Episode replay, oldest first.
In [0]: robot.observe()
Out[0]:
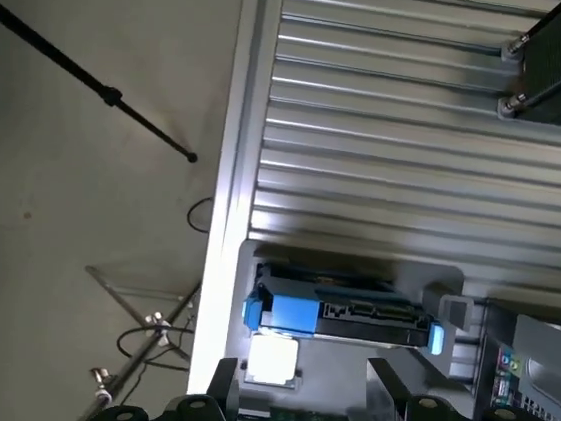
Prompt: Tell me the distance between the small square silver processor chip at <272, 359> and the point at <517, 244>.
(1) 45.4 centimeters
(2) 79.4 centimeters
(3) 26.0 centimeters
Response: (3) 26.0 centimeters

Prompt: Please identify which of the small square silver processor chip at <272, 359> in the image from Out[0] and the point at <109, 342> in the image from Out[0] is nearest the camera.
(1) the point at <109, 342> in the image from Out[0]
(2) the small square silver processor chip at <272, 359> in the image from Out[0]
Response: (2) the small square silver processor chip at <272, 359> in the image from Out[0]

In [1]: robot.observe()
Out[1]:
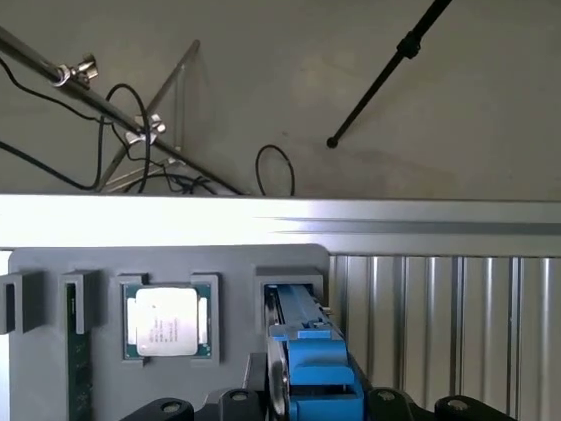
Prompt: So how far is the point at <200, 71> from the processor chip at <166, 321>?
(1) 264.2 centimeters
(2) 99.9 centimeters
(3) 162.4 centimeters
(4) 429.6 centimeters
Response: (2) 99.9 centimeters

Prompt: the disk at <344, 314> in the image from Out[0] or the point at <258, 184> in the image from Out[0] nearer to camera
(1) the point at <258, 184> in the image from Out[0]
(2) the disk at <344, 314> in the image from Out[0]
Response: (2) the disk at <344, 314> in the image from Out[0]

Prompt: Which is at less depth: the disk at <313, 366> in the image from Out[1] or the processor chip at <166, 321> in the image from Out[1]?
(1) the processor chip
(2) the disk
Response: (2) the disk

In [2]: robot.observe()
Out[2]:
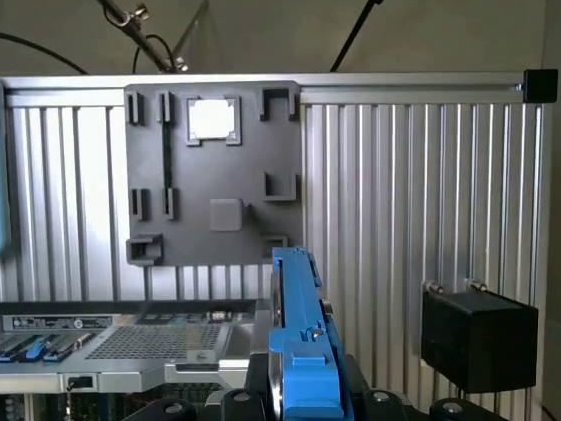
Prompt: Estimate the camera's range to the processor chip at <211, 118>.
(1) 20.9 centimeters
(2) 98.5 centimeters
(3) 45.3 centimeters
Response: (3) 45.3 centimeters

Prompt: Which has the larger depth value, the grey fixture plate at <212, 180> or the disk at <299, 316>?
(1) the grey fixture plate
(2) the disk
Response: (1) the grey fixture plate

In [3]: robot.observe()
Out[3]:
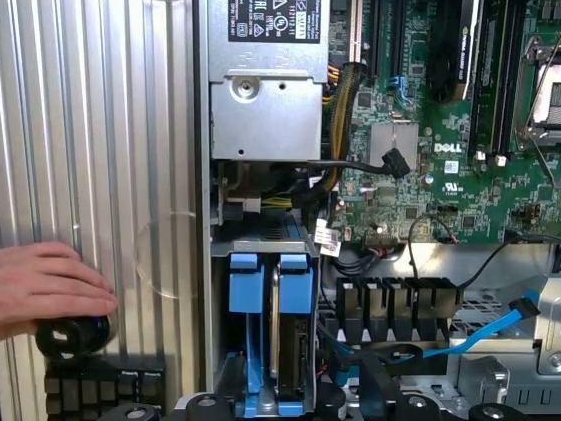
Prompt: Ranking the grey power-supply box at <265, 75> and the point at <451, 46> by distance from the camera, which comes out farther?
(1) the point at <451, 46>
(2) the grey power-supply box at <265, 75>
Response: (1) the point at <451, 46>

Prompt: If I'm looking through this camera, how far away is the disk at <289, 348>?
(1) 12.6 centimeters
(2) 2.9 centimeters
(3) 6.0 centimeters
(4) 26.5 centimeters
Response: (4) 26.5 centimeters

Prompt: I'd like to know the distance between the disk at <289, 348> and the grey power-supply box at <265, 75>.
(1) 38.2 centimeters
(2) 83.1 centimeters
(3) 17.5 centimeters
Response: (3) 17.5 centimeters

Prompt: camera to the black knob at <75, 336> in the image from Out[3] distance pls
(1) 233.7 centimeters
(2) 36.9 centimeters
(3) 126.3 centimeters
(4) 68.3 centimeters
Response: (2) 36.9 centimeters

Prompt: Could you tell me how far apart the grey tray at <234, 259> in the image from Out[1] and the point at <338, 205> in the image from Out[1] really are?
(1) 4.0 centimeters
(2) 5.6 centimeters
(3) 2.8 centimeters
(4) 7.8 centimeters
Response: (4) 7.8 centimeters

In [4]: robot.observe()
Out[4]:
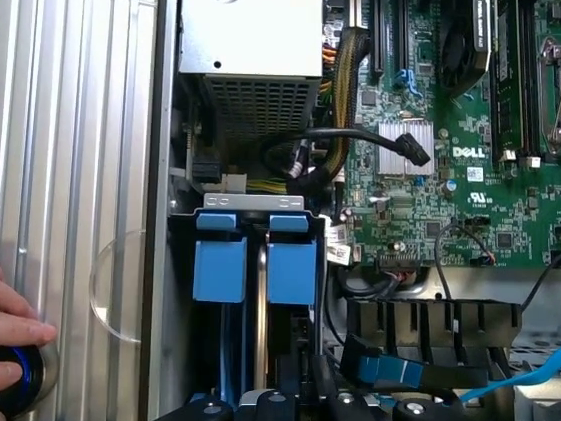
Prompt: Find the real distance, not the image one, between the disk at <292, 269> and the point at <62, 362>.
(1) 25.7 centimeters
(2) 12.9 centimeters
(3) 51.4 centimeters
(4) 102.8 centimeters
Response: (1) 25.7 centimeters

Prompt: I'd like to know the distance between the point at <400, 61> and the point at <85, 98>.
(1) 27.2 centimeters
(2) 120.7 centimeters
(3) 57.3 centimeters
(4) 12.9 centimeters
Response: (1) 27.2 centimeters

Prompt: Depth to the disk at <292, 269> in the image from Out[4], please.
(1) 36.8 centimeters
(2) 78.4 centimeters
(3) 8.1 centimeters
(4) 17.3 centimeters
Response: (4) 17.3 centimeters

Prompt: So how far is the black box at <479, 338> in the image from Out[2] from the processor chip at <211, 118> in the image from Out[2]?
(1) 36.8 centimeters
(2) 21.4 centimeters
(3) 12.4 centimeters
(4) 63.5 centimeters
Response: (1) 36.8 centimeters

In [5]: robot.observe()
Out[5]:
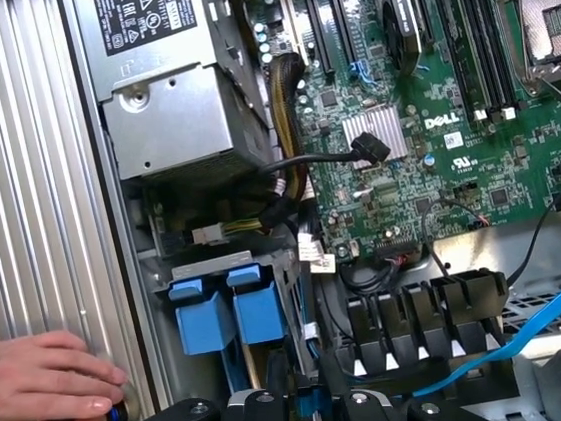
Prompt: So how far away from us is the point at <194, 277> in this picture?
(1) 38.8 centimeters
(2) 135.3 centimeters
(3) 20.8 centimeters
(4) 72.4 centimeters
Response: (3) 20.8 centimeters

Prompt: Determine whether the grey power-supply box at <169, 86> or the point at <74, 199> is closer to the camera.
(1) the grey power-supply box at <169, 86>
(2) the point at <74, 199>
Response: (1) the grey power-supply box at <169, 86>

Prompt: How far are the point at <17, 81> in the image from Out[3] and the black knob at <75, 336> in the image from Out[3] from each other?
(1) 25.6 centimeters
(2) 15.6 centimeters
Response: (1) 25.6 centimeters

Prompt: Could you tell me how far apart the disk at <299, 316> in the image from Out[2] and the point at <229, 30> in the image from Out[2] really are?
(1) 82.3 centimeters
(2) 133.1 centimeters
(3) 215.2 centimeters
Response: (2) 133.1 centimeters

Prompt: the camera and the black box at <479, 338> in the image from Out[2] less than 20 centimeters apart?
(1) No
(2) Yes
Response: (1) No

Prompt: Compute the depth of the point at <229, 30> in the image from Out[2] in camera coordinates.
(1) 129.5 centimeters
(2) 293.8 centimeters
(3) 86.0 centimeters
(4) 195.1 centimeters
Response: (1) 129.5 centimeters

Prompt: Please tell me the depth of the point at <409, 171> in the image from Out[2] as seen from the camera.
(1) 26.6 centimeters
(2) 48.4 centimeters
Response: (2) 48.4 centimeters

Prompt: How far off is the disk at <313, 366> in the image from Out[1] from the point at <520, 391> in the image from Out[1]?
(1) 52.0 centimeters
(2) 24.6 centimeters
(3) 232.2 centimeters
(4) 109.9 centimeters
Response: (2) 24.6 centimeters

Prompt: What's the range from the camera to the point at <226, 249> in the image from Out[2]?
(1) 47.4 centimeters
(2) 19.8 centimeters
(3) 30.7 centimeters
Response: (1) 47.4 centimeters

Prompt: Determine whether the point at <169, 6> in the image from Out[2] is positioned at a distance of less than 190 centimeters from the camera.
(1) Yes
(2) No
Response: (1) Yes

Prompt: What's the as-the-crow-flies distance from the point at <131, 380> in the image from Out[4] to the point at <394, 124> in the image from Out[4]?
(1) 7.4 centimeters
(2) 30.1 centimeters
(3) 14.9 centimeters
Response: (2) 30.1 centimeters

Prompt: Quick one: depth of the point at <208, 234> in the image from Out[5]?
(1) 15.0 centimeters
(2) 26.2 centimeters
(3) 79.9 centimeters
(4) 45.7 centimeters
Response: (2) 26.2 centimeters

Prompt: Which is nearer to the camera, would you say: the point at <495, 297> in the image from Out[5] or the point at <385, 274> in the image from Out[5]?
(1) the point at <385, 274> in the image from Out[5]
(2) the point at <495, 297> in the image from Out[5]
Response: (2) the point at <495, 297> in the image from Out[5]

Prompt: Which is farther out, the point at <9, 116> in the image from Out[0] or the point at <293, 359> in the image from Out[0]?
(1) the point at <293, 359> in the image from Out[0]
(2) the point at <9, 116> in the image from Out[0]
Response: (2) the point at <9, 116> in the image from Out[0]

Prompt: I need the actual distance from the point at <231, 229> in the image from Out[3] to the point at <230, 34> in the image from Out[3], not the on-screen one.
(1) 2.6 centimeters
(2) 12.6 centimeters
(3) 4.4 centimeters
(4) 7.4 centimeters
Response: (2) 12.6 centimeters

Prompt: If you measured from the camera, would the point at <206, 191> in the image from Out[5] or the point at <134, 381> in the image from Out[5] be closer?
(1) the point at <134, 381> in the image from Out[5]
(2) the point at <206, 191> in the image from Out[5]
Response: (2) the point at <206, 191> in the image from Out[5]

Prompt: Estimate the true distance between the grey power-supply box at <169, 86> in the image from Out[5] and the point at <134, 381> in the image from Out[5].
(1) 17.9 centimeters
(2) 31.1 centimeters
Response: (2) 31.1 centimeters

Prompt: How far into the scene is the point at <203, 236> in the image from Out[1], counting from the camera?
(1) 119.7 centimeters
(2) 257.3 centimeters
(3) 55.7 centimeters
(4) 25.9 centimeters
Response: (4) 25.9 centimeters

